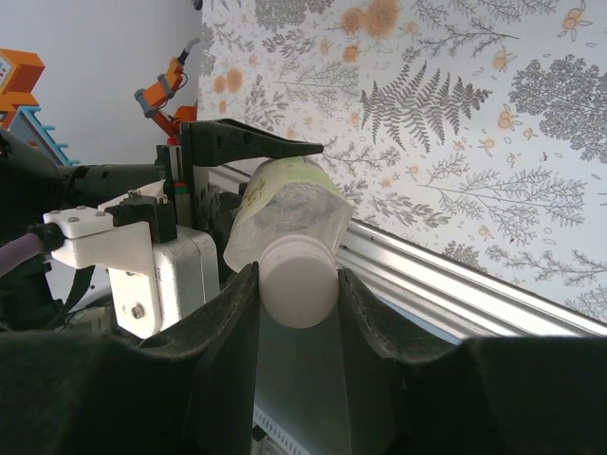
> If the camera were centred on the aluminium rail near x=455, y=285 and should pan to centre the white bottle cap near x=299, y=282, which pan direction would be an error, left or right?
right
> Sliding the aluminium rail near x=455, y=285 straight sideways in the image until it meets the white bottle cap near x=299, y=282, which direction would it travel: left or right?
left
> Would it be a mistake to say the aluminium rail near x=455, y=285 is farther from the camera than the white bottle cap near x=299, y=282?
no
